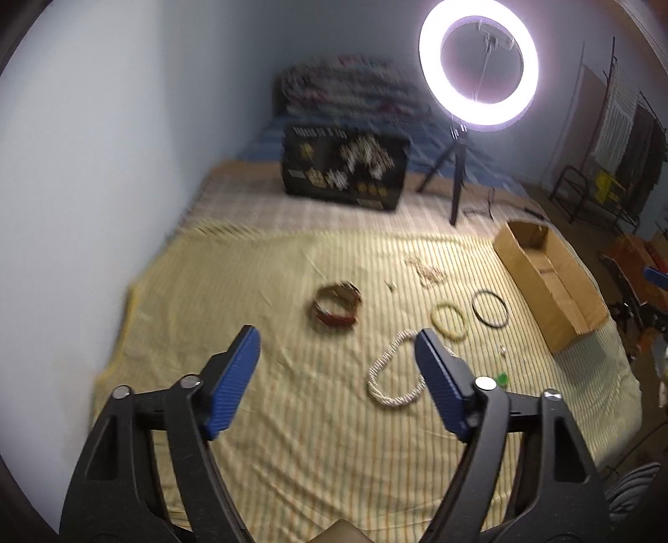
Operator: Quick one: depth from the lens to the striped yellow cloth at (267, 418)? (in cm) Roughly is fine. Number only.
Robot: 22
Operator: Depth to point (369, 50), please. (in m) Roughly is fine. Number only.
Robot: 1.11
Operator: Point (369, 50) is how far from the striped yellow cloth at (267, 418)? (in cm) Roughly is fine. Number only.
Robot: 168
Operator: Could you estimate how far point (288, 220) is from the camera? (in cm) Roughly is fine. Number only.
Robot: 44
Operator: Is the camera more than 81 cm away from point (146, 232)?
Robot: No
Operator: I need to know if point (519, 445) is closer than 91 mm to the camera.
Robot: No
